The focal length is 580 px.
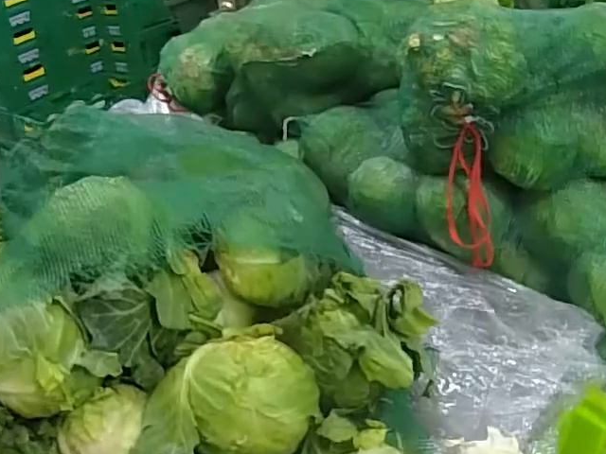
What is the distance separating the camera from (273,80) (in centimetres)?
119.7

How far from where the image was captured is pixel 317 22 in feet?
3.60

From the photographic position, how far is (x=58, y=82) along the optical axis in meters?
2.94

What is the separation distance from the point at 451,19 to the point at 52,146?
0.98 meters

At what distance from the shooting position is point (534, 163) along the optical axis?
82.7 centimetres

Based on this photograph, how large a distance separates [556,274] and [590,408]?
0.23 meters

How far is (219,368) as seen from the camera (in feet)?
1.92

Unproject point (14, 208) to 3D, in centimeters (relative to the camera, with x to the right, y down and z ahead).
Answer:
(-59.2, -5.4, 109.7)

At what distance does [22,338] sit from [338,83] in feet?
2.70

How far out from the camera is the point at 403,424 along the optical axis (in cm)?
63.2

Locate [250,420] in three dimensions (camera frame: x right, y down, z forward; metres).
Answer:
(-0.054, 0.195, 0.566)

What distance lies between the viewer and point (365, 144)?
1.05 metres

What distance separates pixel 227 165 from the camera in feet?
3.46

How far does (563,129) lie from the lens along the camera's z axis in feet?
2.69

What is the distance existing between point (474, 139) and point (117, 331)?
1.881 ft

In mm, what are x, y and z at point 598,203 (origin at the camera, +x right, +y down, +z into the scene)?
(482, -52, 870)
